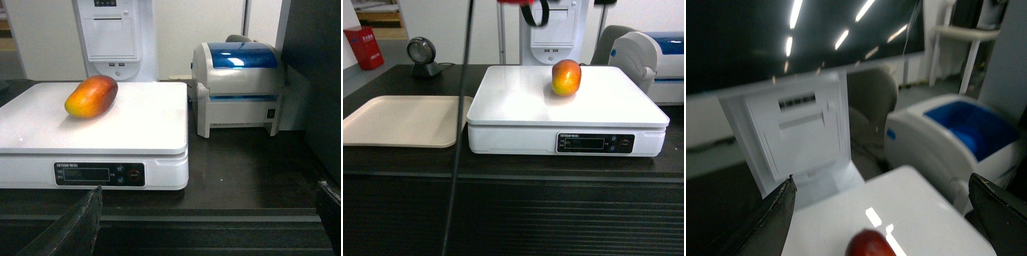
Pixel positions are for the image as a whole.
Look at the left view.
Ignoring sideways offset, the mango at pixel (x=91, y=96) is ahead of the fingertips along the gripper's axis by 32 cm.
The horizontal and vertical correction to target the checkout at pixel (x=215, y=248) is 4 cm right and 30 cm down.
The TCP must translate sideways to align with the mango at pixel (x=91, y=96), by 16 cm left.
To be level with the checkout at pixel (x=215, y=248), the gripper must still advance 20 cm.
